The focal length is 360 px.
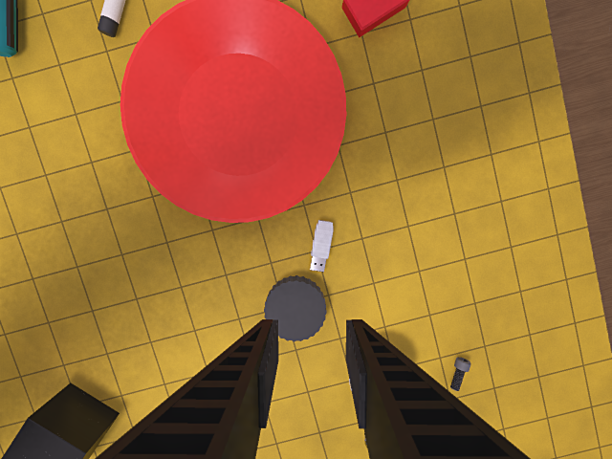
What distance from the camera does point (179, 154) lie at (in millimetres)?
296

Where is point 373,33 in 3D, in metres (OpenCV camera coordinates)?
(0.054, -0.158, 0.294)

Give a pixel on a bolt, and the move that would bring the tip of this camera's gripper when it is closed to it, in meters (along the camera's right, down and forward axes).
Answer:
[460, 372], offset (0.132, 0.086, 0.192)

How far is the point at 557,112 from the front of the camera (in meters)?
0.30

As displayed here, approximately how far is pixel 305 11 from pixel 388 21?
0.07 metres

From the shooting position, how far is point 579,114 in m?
1.07

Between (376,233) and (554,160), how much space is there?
16.0 centimetres

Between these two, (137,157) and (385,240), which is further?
(385,240)

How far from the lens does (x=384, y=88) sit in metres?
0.30

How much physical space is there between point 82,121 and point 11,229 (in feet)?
0.37

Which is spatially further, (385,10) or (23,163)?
(23,163)

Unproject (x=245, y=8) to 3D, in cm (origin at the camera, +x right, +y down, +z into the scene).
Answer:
(-4.6, -16.6, 27.3)

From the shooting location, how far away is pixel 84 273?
0.31 metres

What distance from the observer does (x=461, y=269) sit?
31.5cm

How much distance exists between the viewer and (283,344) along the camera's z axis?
1.055 ft

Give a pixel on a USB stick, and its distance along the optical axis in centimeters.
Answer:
(321, 245), 30.2 centimeters

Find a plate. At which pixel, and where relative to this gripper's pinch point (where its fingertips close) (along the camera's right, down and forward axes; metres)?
(233, 107), offset (-0.061, -0.137, 0.173)

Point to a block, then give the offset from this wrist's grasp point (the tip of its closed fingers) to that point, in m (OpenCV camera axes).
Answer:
(370, 12), offset (0.047, -0.202, 0.154)

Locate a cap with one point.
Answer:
(295, 308)

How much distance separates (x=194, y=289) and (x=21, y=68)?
8.99 inches

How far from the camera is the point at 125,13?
292 millimetres
